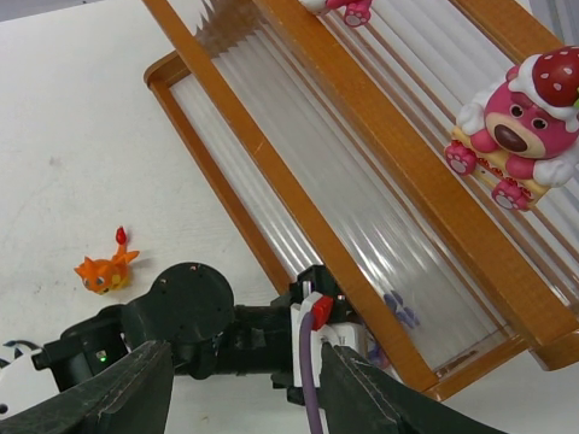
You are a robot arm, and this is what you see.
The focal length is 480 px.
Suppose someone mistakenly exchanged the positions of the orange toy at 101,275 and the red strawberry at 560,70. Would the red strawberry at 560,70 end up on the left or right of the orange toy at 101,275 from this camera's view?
Left.
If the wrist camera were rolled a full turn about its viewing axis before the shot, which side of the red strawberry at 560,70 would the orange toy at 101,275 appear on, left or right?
Left.
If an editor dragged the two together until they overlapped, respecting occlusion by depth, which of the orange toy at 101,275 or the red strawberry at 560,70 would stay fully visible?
The red strawberry.
